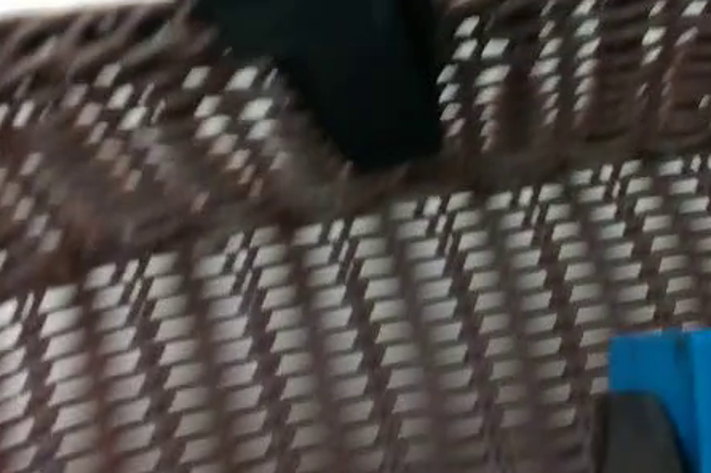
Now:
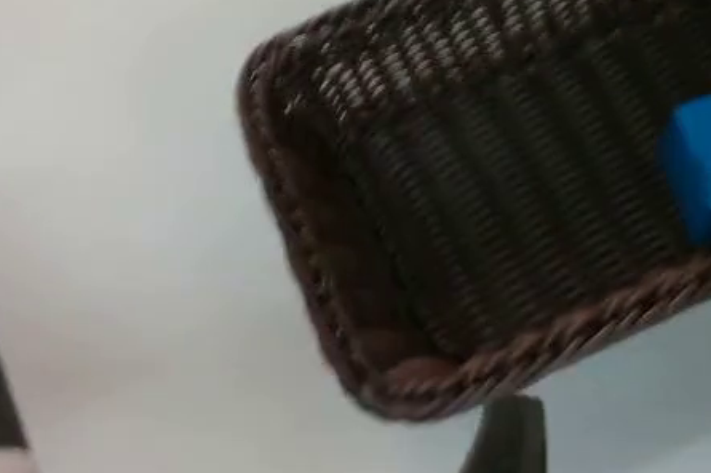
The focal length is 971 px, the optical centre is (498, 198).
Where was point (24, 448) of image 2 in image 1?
out of view
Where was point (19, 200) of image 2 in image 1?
out of view
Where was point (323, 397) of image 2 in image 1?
out of view
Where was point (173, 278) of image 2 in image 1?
out of view
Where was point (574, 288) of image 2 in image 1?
out of view
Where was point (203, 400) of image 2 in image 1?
out of view
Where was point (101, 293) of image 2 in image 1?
out of view
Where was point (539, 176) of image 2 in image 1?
out of view
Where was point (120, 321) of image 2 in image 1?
out of view
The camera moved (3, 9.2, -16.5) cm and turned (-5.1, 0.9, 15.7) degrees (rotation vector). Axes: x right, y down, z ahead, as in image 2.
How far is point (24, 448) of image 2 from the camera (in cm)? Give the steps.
In image 1: out of view, so can't triangulate
Depth by eye ≈ 46.4 cm
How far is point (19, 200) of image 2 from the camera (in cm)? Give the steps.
In image 1: out of view, so can't triangulate
Depth by eye ≈ 49.1 cm
